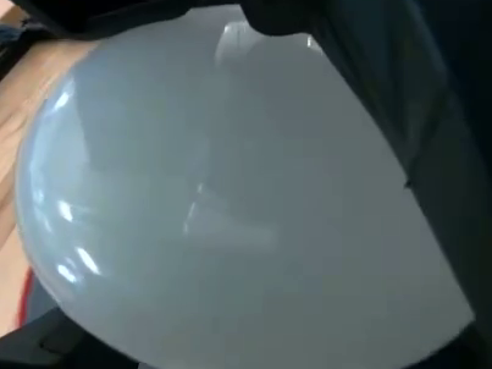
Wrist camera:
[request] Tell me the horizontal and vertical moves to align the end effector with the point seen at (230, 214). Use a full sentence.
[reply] The gripper is lined up with the point seen at (230, 214) once it moves 0.6 centimeters to the left and 3.2 centimeters up.
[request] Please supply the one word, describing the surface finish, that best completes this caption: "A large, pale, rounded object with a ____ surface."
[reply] Glossy
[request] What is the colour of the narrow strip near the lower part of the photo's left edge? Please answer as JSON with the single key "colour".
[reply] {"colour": "red"}
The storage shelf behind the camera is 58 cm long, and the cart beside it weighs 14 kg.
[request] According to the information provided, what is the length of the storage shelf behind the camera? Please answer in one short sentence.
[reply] The storage shelf is 58 cm long.
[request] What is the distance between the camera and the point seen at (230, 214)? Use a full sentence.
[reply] From the viewpoint of this photo, the point seen at (230, 214) is 6.5 centimeters away.
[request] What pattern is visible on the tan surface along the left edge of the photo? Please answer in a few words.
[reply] Wood grain
